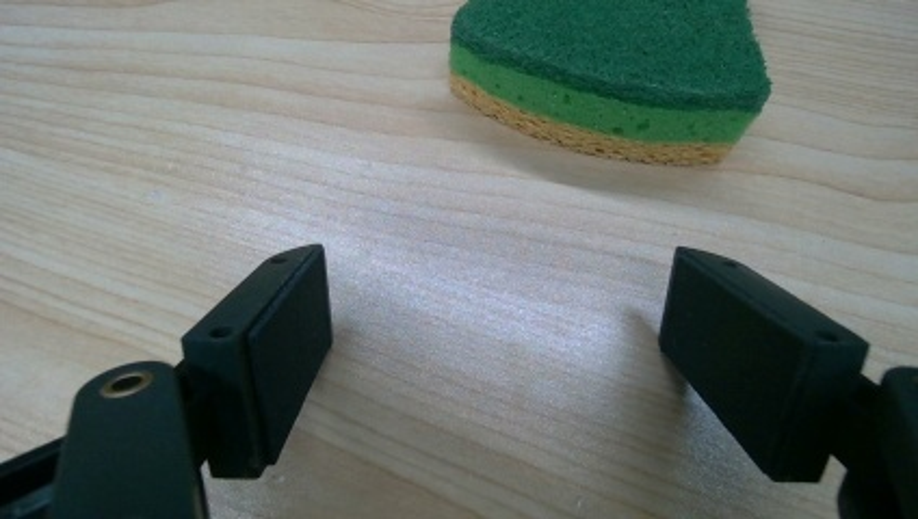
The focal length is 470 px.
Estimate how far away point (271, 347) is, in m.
0.067
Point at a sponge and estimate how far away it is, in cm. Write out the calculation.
Pixel: (622, 78)
Edges: (451, 82), (769, 82)
Span in pixels = 769 - 451 = 318 px
Real span: about 7.8 cm
Depth = focal length * real span / span in pixels = 470 * 7.8 / 318 = 11.5 cm
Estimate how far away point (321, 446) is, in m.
0.096
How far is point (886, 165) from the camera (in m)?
0.130
